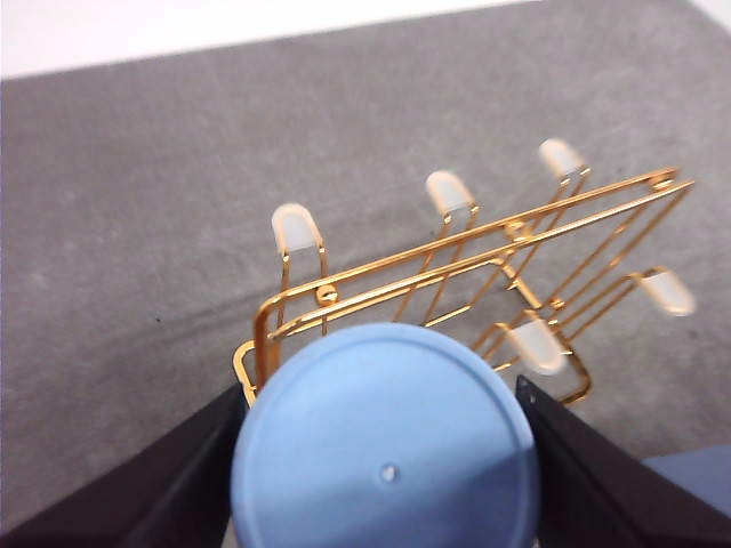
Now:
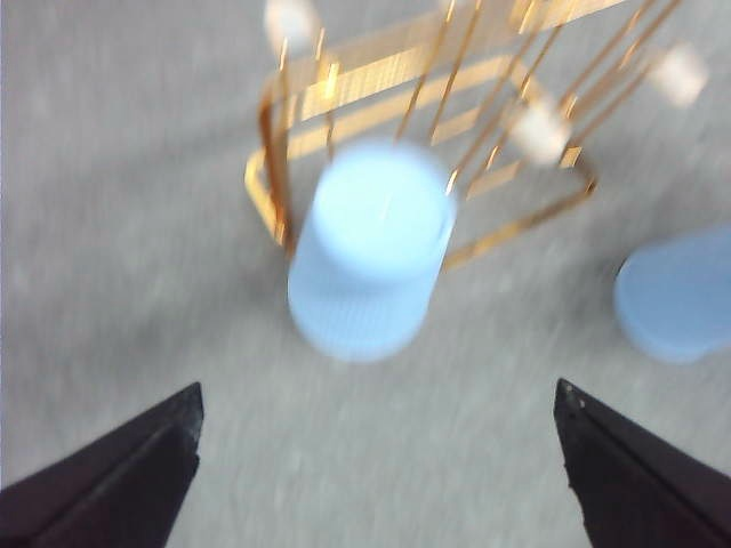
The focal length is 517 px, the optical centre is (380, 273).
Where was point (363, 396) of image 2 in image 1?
out of view
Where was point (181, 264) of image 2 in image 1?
hidden
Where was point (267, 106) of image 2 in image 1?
[269, 313]
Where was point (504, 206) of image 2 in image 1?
hidden
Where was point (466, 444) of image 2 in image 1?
out of view
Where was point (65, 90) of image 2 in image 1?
[72, 276]
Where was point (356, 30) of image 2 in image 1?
[357, 230]
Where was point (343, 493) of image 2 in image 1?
out of view
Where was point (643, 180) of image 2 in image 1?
[638, 381]
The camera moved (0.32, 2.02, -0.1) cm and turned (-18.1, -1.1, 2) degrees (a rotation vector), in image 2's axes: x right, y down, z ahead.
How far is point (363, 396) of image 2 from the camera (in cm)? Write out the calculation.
Match in image 1: out of view, so can't triangulate
Depth ≈ 33.5 cm
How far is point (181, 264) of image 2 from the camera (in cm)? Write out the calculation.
Match in image 1: hidden, so can't triangulate
Depth ≈ 34.3 cm
